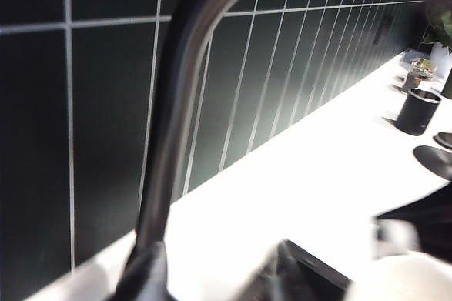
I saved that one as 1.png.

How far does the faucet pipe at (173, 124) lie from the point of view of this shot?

8.6 inches

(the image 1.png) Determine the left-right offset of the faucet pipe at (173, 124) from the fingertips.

1.6 inches left

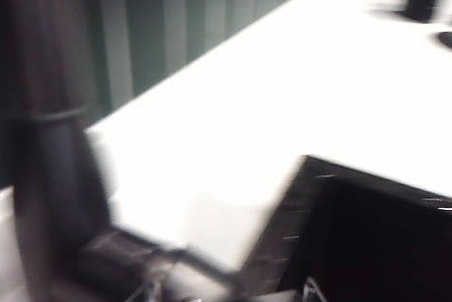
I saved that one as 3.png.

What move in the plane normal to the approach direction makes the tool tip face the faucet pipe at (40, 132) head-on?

2.6 inches left, 0.3 inches up

